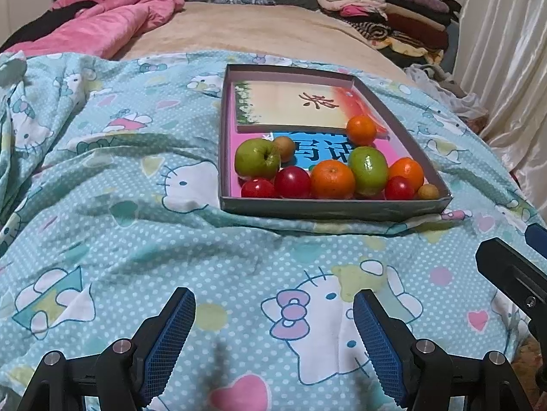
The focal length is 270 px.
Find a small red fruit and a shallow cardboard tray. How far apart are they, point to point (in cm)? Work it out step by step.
Small red fruit: pixel (259, 187), depth ≈ 20.2 cm
Shallow cardboard tray: pixel (378, 210), depth ≈ 21.7 cm
Difference in the image plane ≈ 10.3 cm
Depth difference = 21.7 - 20.2 = 1.5 cm
Straight-line distance = √(difference in the image plane² + depth difference²) = √(10.3² + 1.5²) = 10.4 cm
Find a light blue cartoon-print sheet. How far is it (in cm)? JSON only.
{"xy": [89, 160], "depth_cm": 22.0}
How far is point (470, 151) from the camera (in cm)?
31.6
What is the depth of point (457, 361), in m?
0.065
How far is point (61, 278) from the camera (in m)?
0.148
